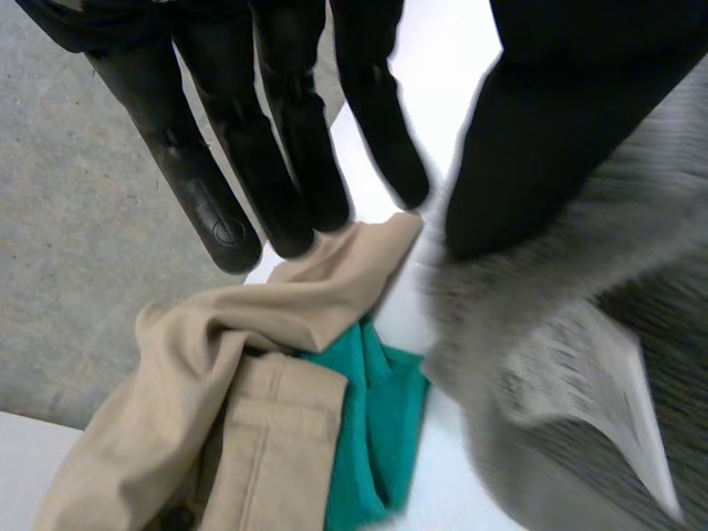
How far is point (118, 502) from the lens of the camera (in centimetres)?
18.0

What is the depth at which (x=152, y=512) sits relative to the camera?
18.8 centimetres

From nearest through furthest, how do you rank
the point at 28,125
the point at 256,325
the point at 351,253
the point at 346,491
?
the point at 346,491, the point at 256,325, the point at 351,253, the point at 28,125

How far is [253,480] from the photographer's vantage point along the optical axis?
0.20 metres

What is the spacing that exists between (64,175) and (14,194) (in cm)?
5.2

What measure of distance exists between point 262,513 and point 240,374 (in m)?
0.07

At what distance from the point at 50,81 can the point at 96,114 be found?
0.05 metres

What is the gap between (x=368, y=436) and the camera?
0.692 ft

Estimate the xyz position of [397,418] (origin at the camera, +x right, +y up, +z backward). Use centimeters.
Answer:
(2.1, -7.3, -21.1)

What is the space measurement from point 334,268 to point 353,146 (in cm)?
21.8

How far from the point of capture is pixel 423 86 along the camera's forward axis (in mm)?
397

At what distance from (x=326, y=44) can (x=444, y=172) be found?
360 mm

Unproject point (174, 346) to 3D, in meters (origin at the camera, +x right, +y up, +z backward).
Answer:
(-0.094, -0.040, -0.224)

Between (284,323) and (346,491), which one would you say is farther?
(284,323)

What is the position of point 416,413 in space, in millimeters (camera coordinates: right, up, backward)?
(30, -69, -209)

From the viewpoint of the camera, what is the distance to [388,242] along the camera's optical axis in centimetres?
28.3

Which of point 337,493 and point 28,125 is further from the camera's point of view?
point 28,125

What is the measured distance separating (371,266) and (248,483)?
0.14 meters

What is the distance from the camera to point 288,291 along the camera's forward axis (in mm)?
274

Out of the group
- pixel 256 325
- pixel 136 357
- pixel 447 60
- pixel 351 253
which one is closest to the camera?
pixel 256 325

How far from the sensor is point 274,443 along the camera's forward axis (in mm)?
207

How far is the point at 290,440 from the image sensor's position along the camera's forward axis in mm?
208

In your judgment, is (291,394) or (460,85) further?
(460,85)
